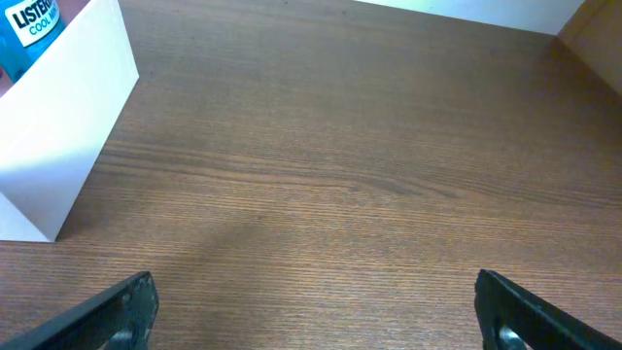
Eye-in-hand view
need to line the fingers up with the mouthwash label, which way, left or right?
Left

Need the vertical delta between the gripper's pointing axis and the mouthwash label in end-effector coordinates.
Up: 3.2 inches

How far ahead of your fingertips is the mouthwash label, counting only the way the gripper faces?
About 6.4 inches

